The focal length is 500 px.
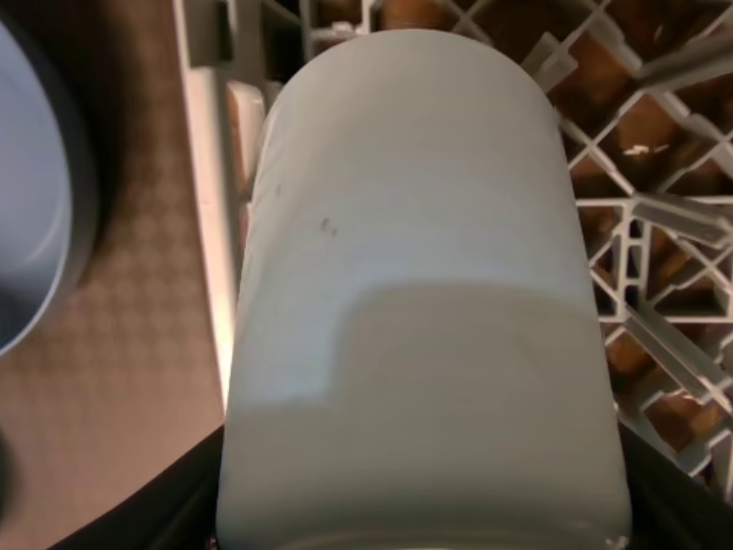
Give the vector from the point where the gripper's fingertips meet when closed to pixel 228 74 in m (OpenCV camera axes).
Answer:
(-0.050, -0.098, 0.065)

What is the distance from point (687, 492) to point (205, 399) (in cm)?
26.8

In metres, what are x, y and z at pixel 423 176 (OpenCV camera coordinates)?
(0.009, -0.016, 0.079)

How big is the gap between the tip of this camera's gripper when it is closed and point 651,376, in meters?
0.199

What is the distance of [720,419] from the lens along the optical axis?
0.229 meters

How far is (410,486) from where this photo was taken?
6.1 cm

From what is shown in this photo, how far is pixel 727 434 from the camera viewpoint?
225mm

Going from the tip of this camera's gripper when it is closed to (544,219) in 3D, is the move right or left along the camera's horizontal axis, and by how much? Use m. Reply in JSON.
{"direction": "right", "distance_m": 0.023}

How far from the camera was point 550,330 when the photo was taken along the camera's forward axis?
2.84 inches

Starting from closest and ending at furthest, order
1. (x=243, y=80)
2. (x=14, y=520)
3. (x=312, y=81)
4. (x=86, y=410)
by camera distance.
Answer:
(x=312, y=81), (x=243, y=80), (x=86, y=410), (x=14, y=520)

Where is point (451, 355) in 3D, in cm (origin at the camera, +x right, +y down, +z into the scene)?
(1.2, 1.1, 6.7)

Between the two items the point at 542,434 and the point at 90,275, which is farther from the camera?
the point at 90,275

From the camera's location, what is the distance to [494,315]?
7.0 cm

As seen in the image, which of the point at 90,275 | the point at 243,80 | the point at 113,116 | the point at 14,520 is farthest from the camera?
the point at 14,520

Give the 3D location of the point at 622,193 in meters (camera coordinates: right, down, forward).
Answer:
(0.115, -0.037, 0.213)

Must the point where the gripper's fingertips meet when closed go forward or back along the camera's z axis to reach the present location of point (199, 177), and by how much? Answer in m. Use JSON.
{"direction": "forward", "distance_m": 0.063}

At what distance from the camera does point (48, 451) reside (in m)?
0.324

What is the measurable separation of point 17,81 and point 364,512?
0.298 metres

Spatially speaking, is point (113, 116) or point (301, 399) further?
point (113, 116)

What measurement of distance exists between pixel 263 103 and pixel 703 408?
25.2cm

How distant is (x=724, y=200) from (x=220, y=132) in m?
0.205

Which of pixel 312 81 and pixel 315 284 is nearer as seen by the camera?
pixel 315 284

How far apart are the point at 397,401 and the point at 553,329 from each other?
0.026 m

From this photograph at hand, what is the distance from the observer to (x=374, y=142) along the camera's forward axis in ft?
0.272

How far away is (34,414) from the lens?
1.045ft

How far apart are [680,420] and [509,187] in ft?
0.752

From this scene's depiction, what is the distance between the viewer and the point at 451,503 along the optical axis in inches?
2.37
